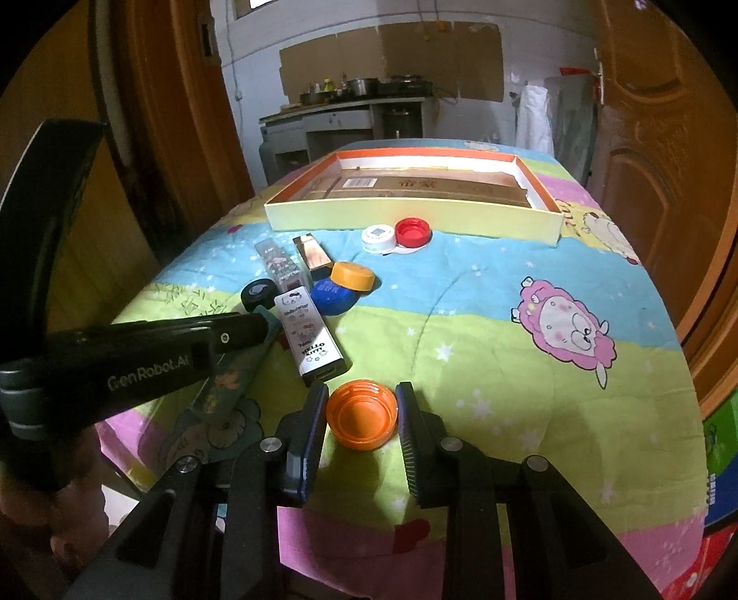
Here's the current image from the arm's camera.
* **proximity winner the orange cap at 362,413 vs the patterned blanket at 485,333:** the orange cap
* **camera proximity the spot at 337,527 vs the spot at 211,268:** the spot at 337,527
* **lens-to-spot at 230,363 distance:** 14.8 cm
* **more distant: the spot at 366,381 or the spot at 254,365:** the spot at 254,365
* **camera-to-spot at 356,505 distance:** 10.2 cm
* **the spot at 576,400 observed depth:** 11.7 cm
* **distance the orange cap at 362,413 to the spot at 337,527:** 5.3 cm
